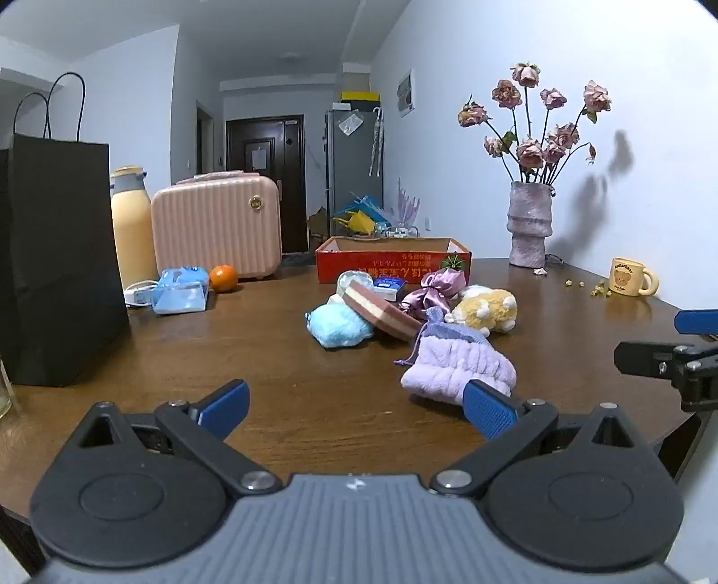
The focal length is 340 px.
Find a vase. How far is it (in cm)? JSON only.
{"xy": [529, 199], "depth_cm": 80.7}
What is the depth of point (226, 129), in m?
4.344
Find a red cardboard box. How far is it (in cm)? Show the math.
Position in the image: (407, 258)
Edges: (316, 260), (470, 260)
Size in pixels = 470 - 316 = 154 px
True size ≈ 32.8 cm
Depth = focal length × true size / size in pixels = 340 × 32.8 / 154 = 72.4 cm
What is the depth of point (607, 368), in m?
0.322
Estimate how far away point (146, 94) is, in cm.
219.2
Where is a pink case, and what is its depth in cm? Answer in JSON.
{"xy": [210, 219], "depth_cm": 69.3}
